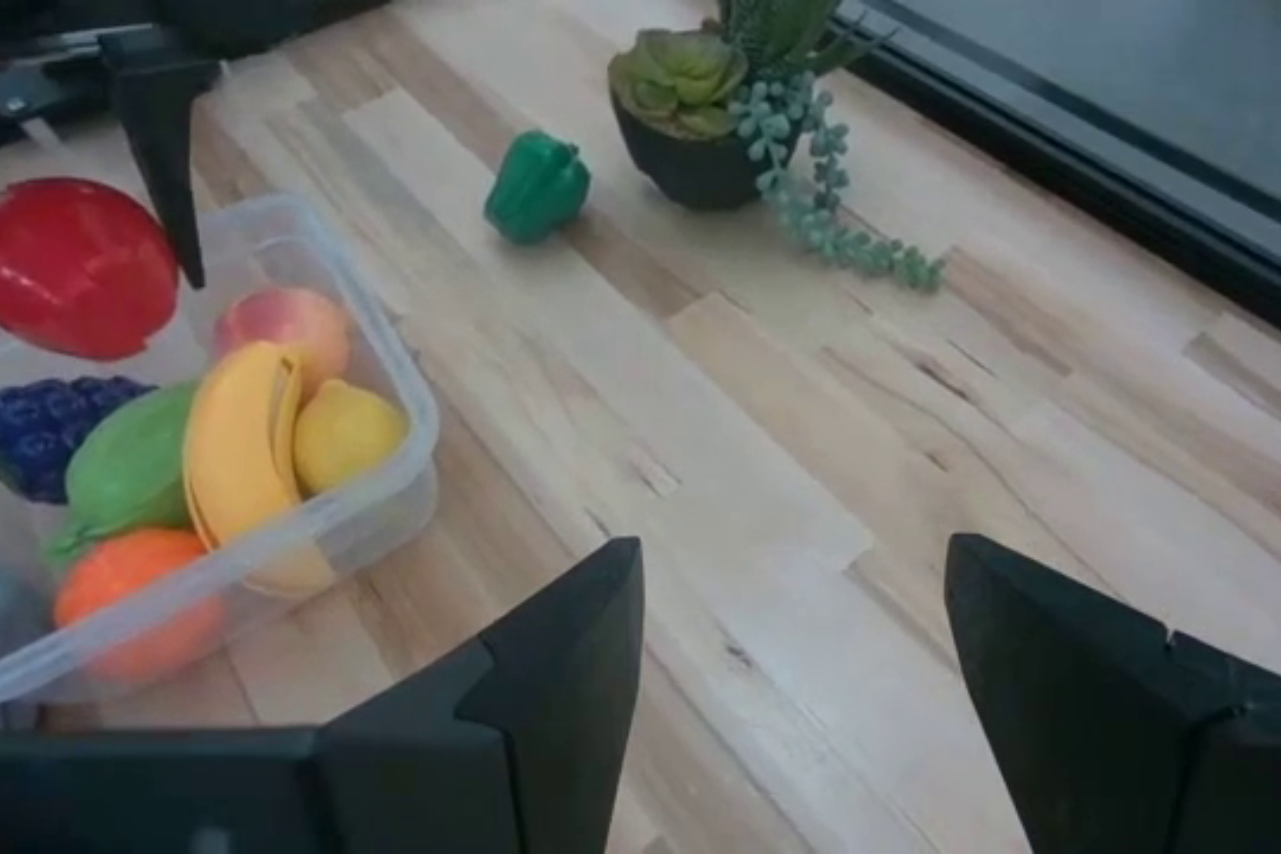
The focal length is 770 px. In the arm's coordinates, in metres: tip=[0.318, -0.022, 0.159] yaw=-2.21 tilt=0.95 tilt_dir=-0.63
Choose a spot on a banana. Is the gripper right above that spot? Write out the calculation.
Banana: pixel (238, 437)
Where the gripper would land: (756, 782)
Error right in the picture ≈ -0.183 m
Error up in the picture ≈ 0.102 m
Picture right, in the arm's axes = (cos(yaw), sin(yaw)) = (cos(-2.21), sin(-2.21)) = (-0.597, -0.803)
Picture up, in the arm's axes = (-sin(yaw), cos(yaw)) = (0.803, -0.597)
Move = error right · picture right + error up · picture up = -0.183 · (-0.597, -0.803) + 0.102 · (0.803, -0.597) = (0.191, 0.086) m
Target = tip + move = (0.318, -0.022) + (0.191, 0.086) = (0.509, 0.064) m
Length of the move = √(0.191² + 0.086²) = 0.209 m
Lined up (within 0.02 m)? 0.209 ≥ 0.02, so no
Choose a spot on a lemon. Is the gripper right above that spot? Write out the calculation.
Lemon: pixel (349, 428)
Where the gripper would land: (756, 782)
Error right in the picture ≈ -0.153 m
Error up in the picture ≈ 0.118 m
Picture right, in the arm's axes = (cos(yaw), sin(yaw)) = (cos(-2.21), sin(-2.21)) = (-0.597, -0.803)
Picture up, in the arm's axes = (-sin(yaw), cos(yaw)) = (0.803, -0.597)
Move = error right · picture right + error up · picture up = -0.153 · (-0.597, -0.803) + 0.118 · (0.803, -0.597) = (0.186, 0.052) m
Target = tip + move = (0.318, -0.022) + (0.186, 0.052) = (0.504, 0.030) m
Length of the move = √(0.186² + 0.052²) = 0.193 m
Lined up (within 0.02 m)? 0.193 ≥ 0.02, so no
